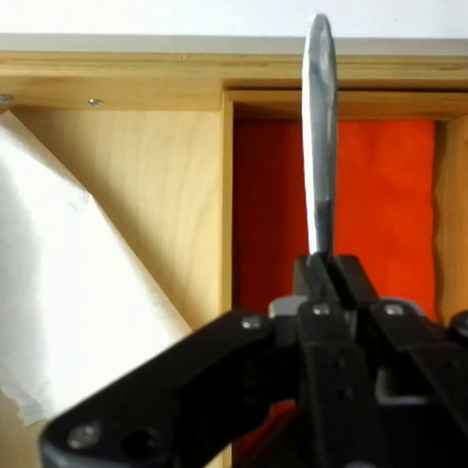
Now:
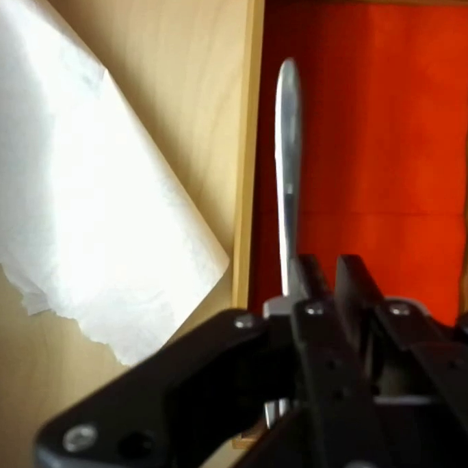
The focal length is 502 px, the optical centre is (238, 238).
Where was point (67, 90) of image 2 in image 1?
[55, 215]
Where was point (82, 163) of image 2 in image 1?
[71, 280]
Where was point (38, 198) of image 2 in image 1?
[31, 315]
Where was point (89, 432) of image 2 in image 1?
on the gripper
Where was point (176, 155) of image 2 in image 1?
[160, 266]
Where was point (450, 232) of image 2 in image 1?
hidden
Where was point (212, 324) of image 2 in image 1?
on the gripper
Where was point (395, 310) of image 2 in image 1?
on the gripper
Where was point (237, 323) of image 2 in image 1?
on the gripper
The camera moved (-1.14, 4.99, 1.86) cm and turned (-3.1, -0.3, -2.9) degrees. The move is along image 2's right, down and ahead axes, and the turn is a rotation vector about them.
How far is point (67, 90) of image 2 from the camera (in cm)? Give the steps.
Same point in image 1: (55, 215)
Lens distortion: small
Corrected for the turn = (55, 215) rotated by (3.1, 0.3, 2.9) degrees = (59, 179)
Shift in y = 179 − 90 = 89 px
Pixels from centre = 179 − 238 = -59 px
Depth = (focal length × move down − pixels from centre × move ahead) ÷ shift = (502 × 4.99 − (-59) × 1.86) ÷ 89 = (2504.98 − (-109.74)) ÷ 89 = 2614.72 ÷ 89 = 29.4 cm
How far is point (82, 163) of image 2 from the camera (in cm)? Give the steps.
Same point in image 1: (71, 280)
Lens distortion: small
Corrected for the turn = (71, 280) rotated by (3.1, 0.3, 2.9) degrees = (73, 244)
Shift in y = 244 − 163 = 81 px
Pixels from centre = 244 − 238 = 6 px
Depth = (focal length × move down − pixels from centre × move ahead) ÷ shift = (502 × 4.99 − 6 × 1.86) ÷ 81 = (2504.98 − 11.16) ÷ 81 = 2493.82 ÷ 81 = 30.8 cm
